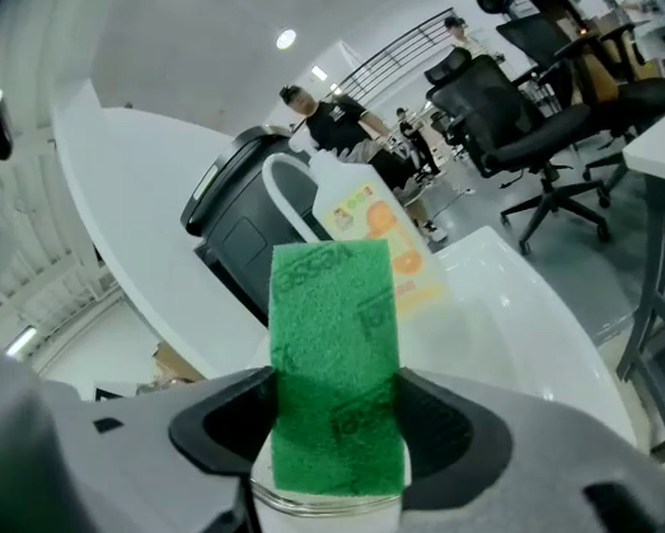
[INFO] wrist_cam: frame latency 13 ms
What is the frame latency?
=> 13 ms
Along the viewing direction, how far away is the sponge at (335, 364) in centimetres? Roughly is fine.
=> 9 cm
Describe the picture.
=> A gripper holds a green sponge in front of a white bottle, with a dark bin, office chairs and people in the background.
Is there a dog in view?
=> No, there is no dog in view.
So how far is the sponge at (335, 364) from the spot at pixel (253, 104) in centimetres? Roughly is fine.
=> 593 cm
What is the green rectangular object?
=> A sponge
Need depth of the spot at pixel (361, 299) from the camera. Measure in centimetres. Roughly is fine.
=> 9 cm
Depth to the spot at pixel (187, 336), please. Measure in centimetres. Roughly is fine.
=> 48 cm
